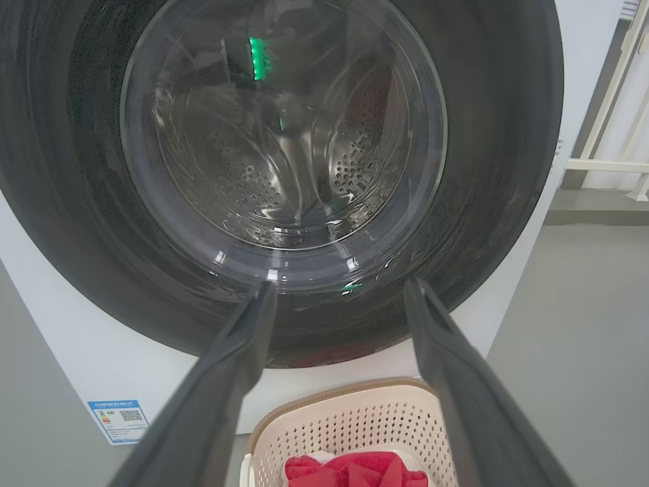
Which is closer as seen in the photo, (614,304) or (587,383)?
(587,383)

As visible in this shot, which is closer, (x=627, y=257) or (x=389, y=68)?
(x=389, y=68)

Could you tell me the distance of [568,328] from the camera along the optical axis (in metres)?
0.845

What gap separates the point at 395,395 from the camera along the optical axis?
0.479m

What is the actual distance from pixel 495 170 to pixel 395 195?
0.341 ft

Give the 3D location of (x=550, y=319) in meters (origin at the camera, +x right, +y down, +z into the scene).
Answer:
(0.629, 0.211, 0.867)

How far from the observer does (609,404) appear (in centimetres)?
64.3

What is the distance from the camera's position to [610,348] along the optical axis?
0.795 metres

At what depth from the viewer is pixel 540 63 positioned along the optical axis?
259 millimetres

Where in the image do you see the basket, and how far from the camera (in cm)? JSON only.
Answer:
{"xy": [346, 406], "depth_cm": 46.9}

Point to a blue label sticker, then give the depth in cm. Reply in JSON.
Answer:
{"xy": [119, 420], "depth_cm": 46.7}

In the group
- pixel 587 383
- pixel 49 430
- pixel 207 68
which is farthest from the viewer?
pixel 587 383

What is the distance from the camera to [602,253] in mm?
1219

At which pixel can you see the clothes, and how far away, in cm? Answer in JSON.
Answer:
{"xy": [353, 471], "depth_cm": 40.6}

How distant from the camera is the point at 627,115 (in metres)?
1.240

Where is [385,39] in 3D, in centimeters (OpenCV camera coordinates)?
(5.3, -17.5, 28.6)

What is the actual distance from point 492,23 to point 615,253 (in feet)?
4.715

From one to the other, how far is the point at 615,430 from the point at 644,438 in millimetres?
59

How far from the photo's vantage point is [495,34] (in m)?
0.256

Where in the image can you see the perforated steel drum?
(259, 183)

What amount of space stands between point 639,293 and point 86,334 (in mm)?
1502
